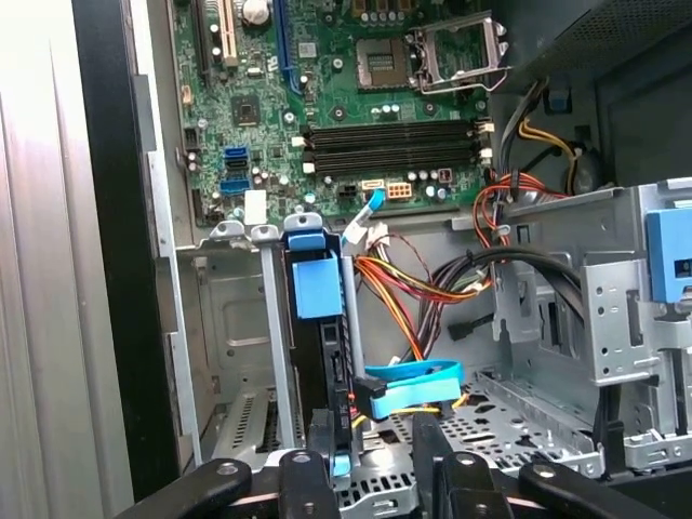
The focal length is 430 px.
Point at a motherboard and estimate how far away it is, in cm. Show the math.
Position in the image: (306, 114)
Endpoints: (182, 113), (487, 108)
Span in the image = √((487 - 182)² + (113 - 108)²) = 305 px
Actual span ≈ 24.2 cm
Distance from the camera = focal length · actual span / span in the image = 430 · 24.2 / 305 = 34.1 cm
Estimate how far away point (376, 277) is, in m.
0.295
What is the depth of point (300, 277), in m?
0.196
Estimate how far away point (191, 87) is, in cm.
32.2
